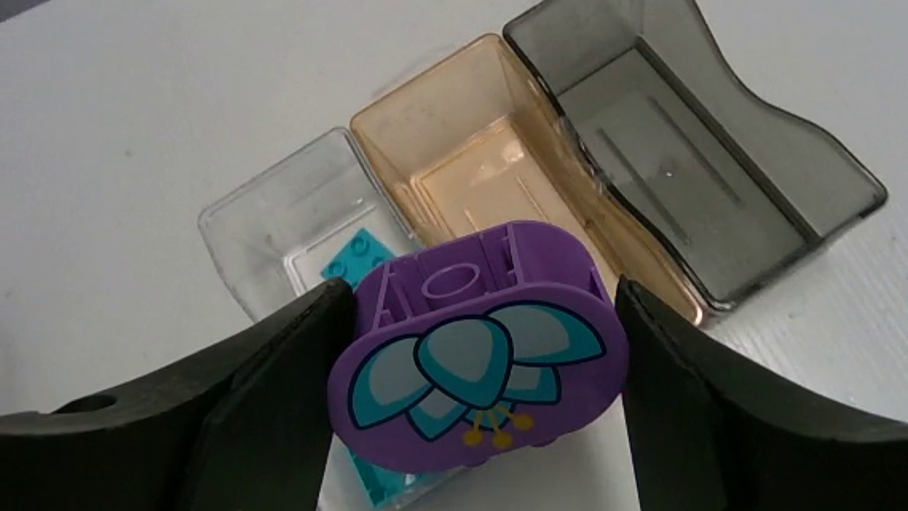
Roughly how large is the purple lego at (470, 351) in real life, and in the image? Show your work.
Real size ≈ 5.7 cm
Opposite edges: (329, 397), (611, 306)
Size in pixels = √((611 − 329)² + (397 − 306)²) = 296 px
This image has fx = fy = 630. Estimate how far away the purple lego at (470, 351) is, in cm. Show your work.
Distance from the camera = focal length × real size / size in pixels = 630 × 5.7 / 296 = 12.1 cm
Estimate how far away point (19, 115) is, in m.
0.413
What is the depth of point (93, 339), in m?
0.346
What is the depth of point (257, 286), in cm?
33.9
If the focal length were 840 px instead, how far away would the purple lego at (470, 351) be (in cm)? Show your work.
Distance from the camera = focal length × real size / size in pixels = 840 × 5.7 / 296 = 16.2 cm
